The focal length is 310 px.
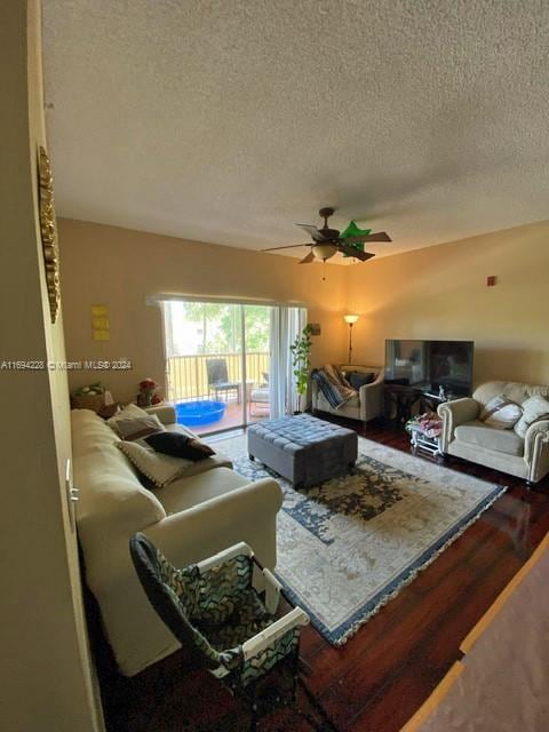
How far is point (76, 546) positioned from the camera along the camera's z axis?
3.48ft

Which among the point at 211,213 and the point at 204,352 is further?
the point at 204,352

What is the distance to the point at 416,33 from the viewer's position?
45.1 inches

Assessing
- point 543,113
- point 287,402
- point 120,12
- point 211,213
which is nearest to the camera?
point 120,12

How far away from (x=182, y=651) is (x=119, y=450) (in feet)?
3.64

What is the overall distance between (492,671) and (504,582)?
1.19 metres

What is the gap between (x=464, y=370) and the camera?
3623 millimetres

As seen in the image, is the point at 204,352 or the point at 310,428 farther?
the point at 204,352

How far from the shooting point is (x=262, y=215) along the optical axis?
295 centimetres

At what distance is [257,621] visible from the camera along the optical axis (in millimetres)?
1233

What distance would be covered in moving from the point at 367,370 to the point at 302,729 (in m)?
4.31

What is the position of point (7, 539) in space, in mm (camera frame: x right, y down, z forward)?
(-532, 345, 614)

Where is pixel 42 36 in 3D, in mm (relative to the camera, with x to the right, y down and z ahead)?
(-849, -1210, 1130)

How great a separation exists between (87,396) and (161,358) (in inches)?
36.1

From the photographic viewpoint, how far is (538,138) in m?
1.78

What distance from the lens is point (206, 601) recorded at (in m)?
1.25

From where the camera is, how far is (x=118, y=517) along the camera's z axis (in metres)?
1.21

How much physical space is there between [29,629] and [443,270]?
16.1ft

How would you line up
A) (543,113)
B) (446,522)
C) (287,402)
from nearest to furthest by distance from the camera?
(543,113) → (446,522) → (287,402)

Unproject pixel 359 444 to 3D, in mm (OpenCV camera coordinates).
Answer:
(1055, 970, 3814)

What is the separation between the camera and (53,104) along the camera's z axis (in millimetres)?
1474

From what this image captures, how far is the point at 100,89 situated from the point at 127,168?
73 centimetres
